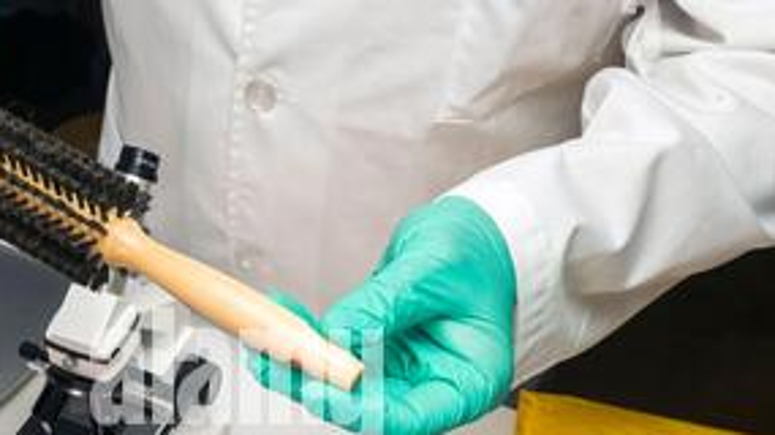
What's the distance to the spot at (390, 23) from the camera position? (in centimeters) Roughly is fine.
80 centimeters.

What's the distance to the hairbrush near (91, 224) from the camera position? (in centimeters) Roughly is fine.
71 centimeters.

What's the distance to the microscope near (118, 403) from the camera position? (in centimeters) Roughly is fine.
82 centimeters.

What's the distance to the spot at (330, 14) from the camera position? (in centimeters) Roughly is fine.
81 centimeters.

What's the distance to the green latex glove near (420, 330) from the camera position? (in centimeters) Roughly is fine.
76 centimeters.

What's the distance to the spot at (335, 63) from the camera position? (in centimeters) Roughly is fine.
82 centimeters.

